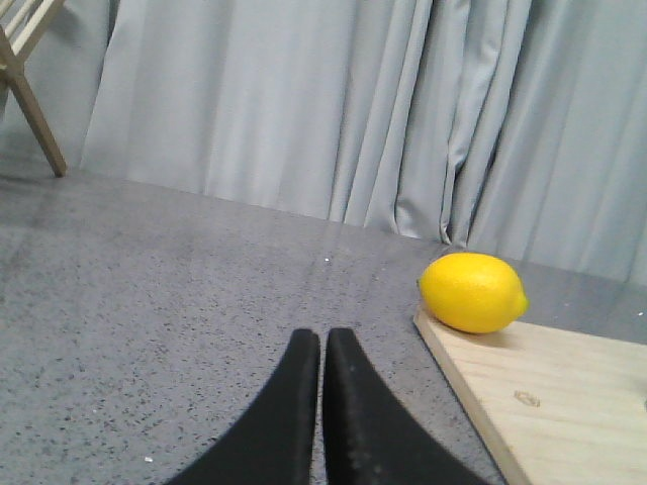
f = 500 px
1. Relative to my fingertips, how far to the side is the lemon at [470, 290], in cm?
right by 12.2
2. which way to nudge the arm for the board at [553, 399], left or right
right
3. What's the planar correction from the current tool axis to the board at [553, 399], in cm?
right by 16.3 / down by 16.8
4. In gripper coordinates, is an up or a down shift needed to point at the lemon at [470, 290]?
down
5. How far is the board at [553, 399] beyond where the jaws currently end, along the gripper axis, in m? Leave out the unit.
0.187
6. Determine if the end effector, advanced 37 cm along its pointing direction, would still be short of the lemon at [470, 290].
no
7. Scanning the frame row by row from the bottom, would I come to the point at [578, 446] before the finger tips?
yes
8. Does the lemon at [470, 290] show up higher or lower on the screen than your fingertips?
higher
